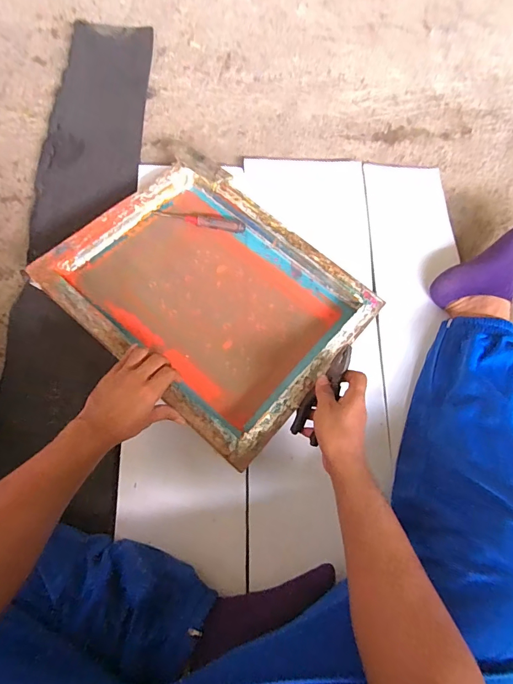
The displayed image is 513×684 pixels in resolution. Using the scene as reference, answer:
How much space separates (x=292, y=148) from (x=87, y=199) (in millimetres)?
417

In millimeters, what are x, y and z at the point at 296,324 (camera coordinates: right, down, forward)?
(68, -31, 678)

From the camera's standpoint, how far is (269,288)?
0.702m

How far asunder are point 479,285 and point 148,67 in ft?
2.623

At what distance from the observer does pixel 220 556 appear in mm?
579

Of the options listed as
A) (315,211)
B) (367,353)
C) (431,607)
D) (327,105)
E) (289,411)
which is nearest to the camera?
(431,607)

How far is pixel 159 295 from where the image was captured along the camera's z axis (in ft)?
2.216

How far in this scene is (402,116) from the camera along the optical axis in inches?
32.89

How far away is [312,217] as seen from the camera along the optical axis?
2.484ft

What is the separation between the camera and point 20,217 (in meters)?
0.756

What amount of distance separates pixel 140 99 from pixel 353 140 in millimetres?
453

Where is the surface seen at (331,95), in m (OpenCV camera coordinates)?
(0.161, -0.530, 0.855)

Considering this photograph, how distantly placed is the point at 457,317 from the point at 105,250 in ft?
1.996

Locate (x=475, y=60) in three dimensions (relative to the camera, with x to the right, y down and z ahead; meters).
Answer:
(0.488, -0.627, 0.885)

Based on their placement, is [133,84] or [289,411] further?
[133,84]

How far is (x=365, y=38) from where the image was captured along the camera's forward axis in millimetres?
900

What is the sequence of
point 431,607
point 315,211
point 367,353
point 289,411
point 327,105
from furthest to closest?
point 327,105, point 315,211, point 367,353, point 289,411, point 431,607

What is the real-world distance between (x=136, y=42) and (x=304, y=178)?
0.483m

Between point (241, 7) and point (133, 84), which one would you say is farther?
point (241, 7)

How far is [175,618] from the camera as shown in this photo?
1.639 feet

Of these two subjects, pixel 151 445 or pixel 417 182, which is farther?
pixel 417 182

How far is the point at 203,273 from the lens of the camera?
698mm

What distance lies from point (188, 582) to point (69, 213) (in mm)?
657
